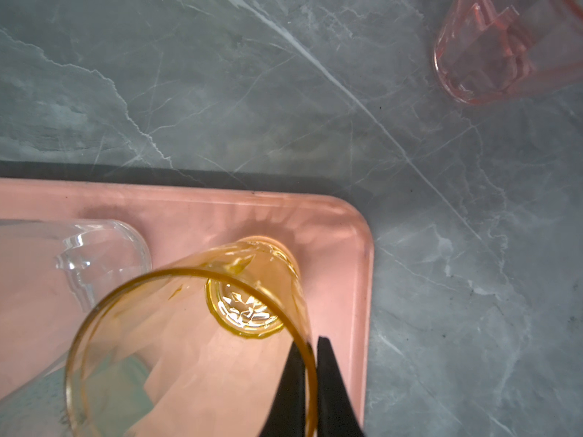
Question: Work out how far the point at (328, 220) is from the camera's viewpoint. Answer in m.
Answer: About 0.169 meters

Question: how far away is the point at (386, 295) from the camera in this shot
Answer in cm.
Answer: About 17.5 centimeters

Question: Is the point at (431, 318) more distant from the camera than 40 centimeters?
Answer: Nope

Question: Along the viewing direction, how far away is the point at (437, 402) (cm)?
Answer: About 17.9 centimeters

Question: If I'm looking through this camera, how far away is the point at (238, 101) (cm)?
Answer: About 17.0 centimeters

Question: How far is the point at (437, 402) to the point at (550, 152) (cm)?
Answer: About 18.7 centimeters

